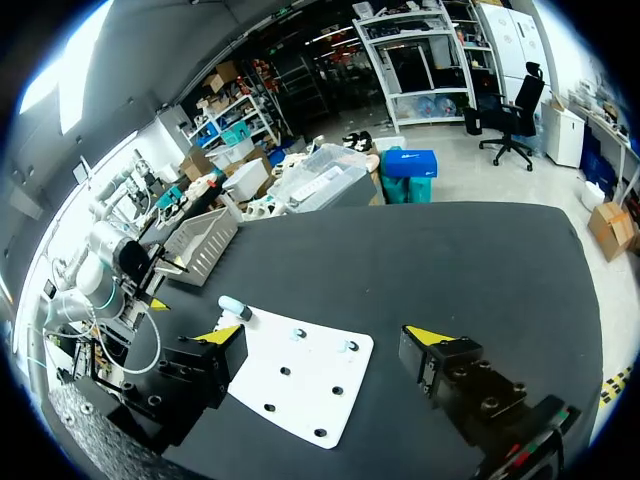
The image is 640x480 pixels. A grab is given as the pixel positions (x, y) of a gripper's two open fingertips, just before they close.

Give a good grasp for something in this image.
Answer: [[233, 321], [244, 300]]

